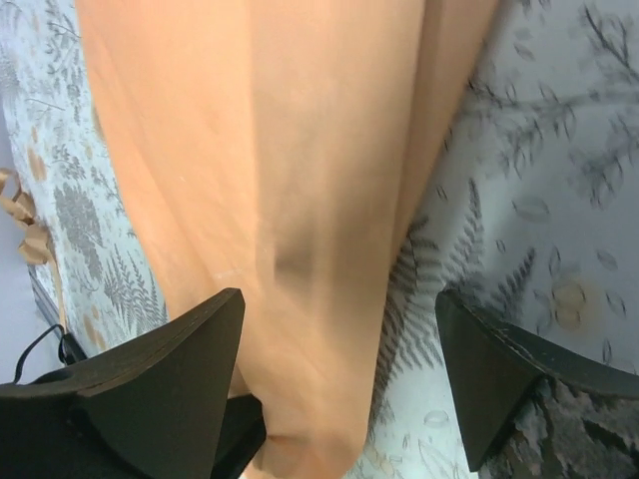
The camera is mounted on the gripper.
The distance from the camera to pixel column 518, row 373 is 8.0 cm.
Between pixel column 142, row 428 and pixel column 13, row 242, the one that comes first in depth is pixel column 142, row 428.
The Euclidean distance from pixel column 370, row 115 to pixel column 13, row 242 measures 79.4 cm.
Looking through the camera, pixel column 370, row 115 is about 13.3 cm away.
The depth of pixel column 381, row 299 minus the depth of pixel column 522, row 111 comes out to 4.1 cm.
The estimated depth of pixel column 576, row 406 from the camera is 5.9 cm.
The actual distance between pixel column 142, row 428 and pixel column 576, row 406 is close to 7.1 cm.
